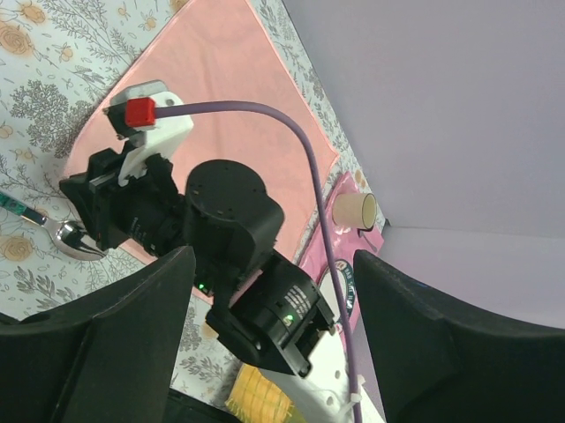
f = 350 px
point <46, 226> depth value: 388 mm
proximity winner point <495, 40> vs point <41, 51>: point <41, 51>
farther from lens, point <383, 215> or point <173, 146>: point <383, 215>
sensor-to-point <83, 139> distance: 417 mm
